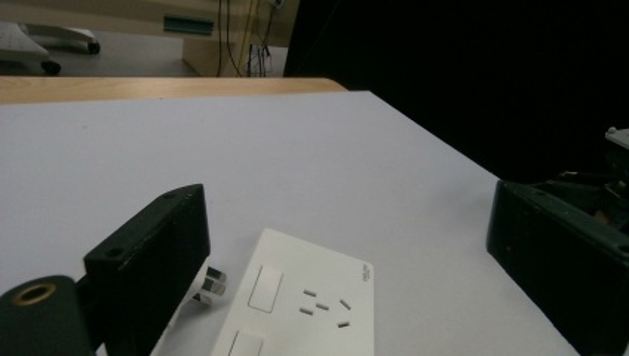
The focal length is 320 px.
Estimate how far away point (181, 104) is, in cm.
36.8
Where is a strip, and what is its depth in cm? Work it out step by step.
Position in the image: (304, 304)
Edges: (238, 292), (373, 292)
Size in the image = 373 − 238 = 135 px
Actual size ≈ 8.6 cm
Depth = focal length × actual size / size in the image = 320 × 8.6 / 135 = 20.4 cm
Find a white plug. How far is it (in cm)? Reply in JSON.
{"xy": [209, 285], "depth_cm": 18.6}
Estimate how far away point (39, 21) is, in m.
1.045
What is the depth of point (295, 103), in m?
0.473
